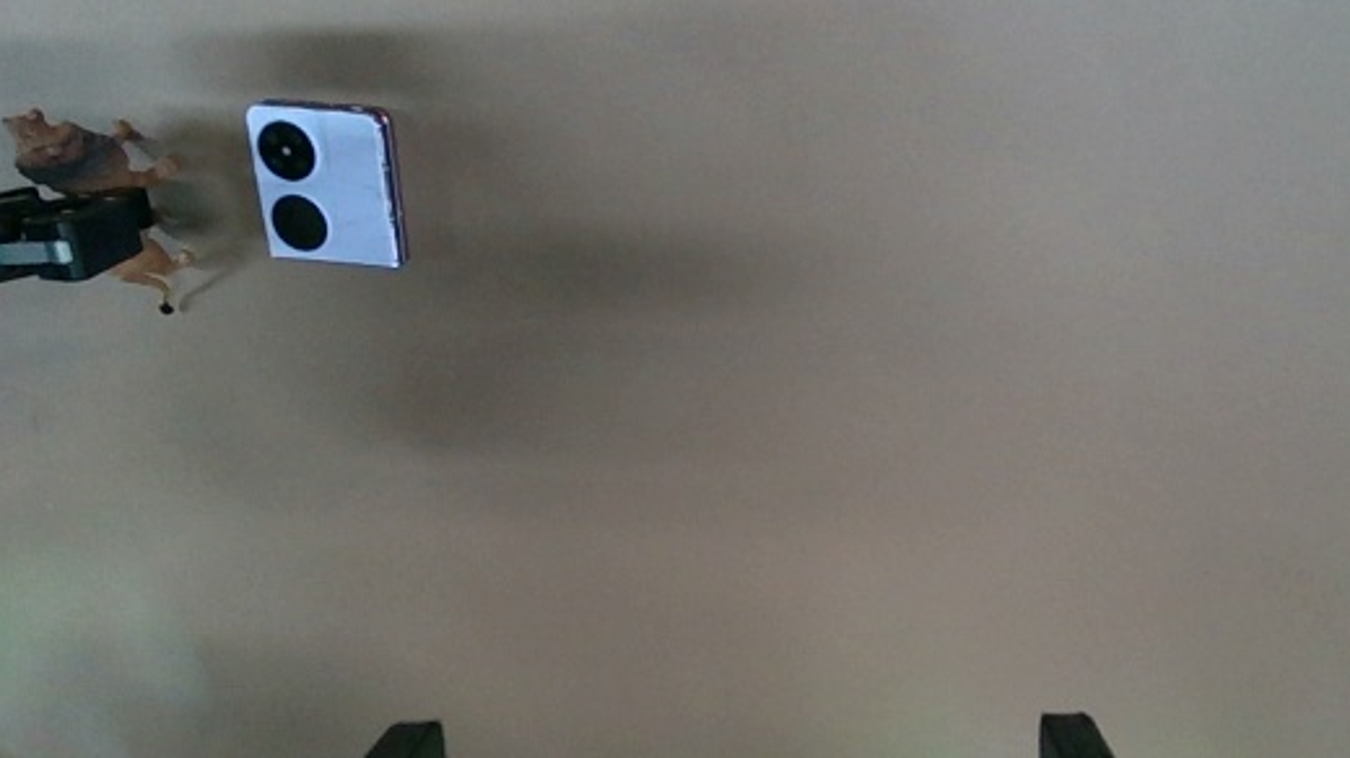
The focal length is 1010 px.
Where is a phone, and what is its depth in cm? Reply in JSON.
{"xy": [328, 180], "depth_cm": 53.1}
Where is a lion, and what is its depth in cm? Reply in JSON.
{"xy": [84, 162], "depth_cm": 51.3}
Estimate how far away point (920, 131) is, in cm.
49.8
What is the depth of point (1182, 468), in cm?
56.0
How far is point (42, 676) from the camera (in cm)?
75.8
